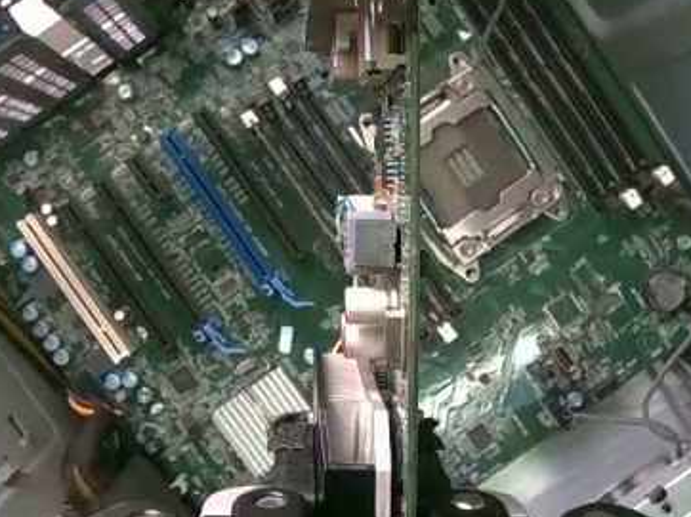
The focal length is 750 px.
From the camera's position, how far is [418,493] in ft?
0.391

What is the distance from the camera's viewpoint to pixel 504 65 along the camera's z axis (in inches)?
15.21

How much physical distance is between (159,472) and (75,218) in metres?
0.138

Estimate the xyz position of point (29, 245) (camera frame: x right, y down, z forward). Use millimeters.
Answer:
(-159, -7, 371)

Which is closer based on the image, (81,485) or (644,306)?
(81,485)

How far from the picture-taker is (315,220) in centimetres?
38.4

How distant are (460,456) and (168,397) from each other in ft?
0.512

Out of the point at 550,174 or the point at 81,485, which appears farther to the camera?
the point at 550,174

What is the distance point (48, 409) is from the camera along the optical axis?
0.365 meters

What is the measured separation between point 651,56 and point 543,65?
0.054 m

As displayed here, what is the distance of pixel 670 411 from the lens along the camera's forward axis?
426 millimetres

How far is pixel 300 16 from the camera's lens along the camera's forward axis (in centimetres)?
37.9

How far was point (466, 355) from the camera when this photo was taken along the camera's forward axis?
1.308 feet

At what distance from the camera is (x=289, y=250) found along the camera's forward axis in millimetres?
377

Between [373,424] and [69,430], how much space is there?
287 mm

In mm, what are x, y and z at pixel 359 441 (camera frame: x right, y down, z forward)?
(2, 31, 127)

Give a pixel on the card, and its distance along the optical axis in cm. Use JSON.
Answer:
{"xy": [392, 239], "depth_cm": 13.6}

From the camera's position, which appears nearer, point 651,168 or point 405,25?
point 405,25
